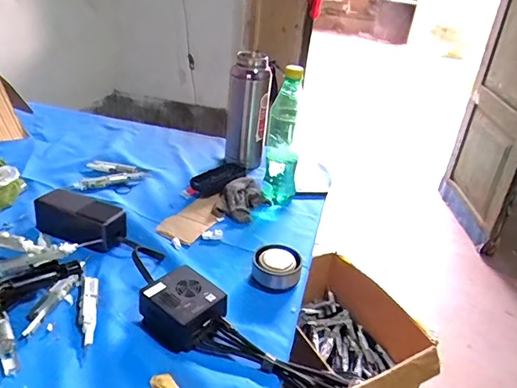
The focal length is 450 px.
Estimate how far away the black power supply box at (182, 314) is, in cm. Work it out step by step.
Edges: (150, 333), (206, 279)
Physical size ~ 9.3 cm
Size in pixels = sqrt((206 - 150)**2 + (333 - 279)**2) = 78 px
Distance = focal length * physical size / size in pixels = 450 * 9.3 / 78 = 53.7 cm
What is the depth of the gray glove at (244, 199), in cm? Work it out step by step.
Edges: (215, 216), (256, 182)
Physical size ~ 9.3 cm
Size in pixels = sqrt((256 - 215)**2 + (216 - 182)**2) = 53 px
Distance = focal length * physical size / size in pixels = 450 * 9.3 / 53 = 79.0 cm
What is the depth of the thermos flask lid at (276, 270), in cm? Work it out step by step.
Edges: (252, 267), (302, 267)
Physical size ~ 7.0 cm
Size in pixels = 302 - 252 = 50 px
Distance = focal length * physical size / size in pixels = 450 * 7.0 / 50 = 63.0 cm
